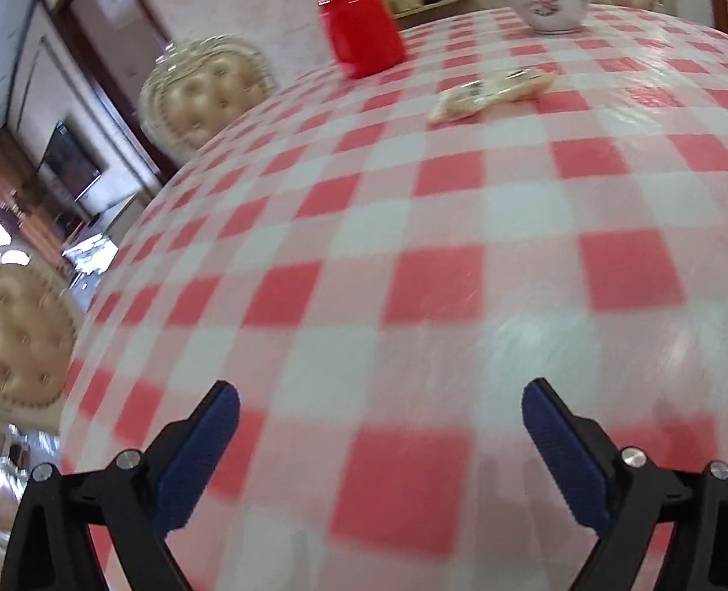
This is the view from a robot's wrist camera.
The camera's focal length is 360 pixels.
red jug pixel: (359,23)
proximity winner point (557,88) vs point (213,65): point (557,88)
